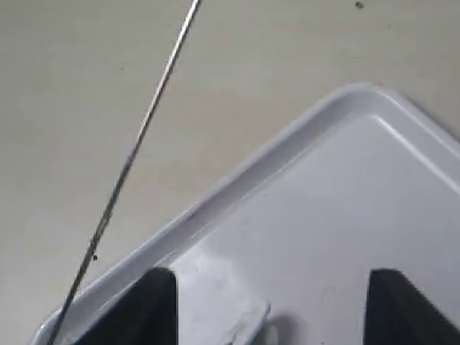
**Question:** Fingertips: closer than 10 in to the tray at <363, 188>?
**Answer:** yes

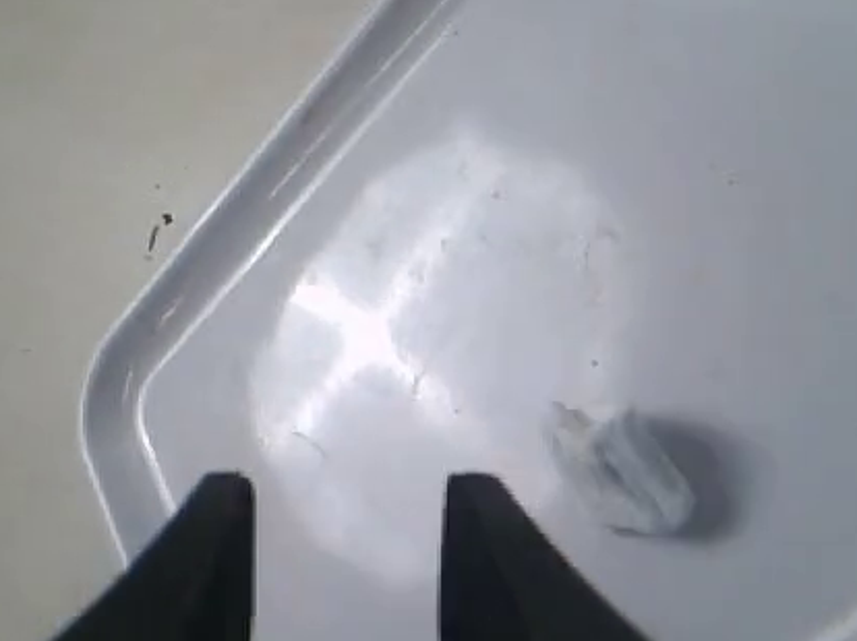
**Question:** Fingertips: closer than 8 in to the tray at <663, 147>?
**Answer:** yes

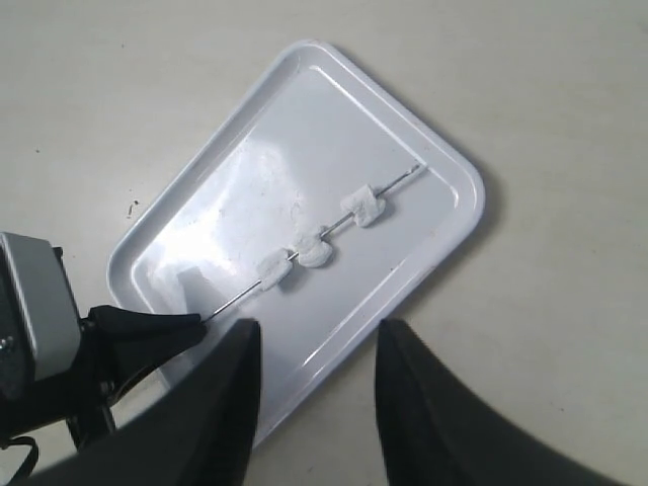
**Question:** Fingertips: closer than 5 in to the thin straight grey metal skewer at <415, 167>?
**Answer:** no

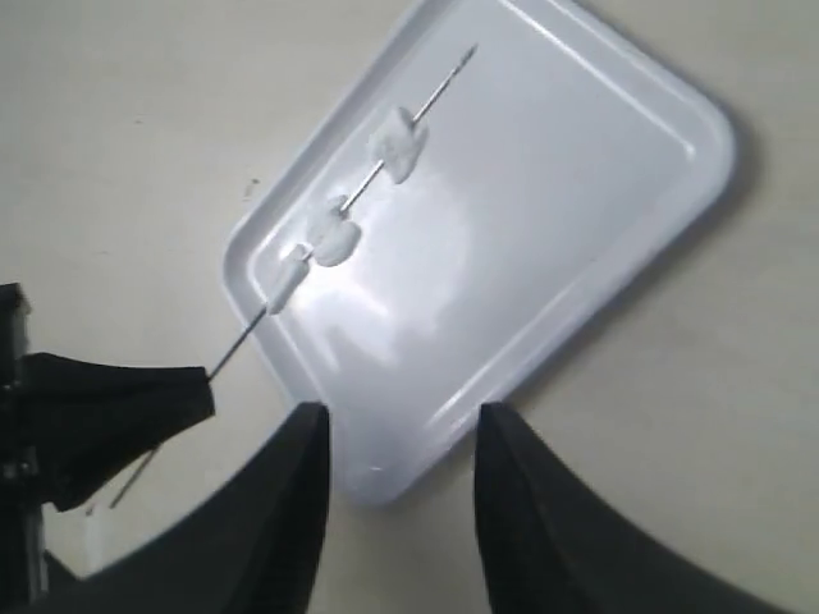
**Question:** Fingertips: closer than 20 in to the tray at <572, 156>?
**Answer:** yes

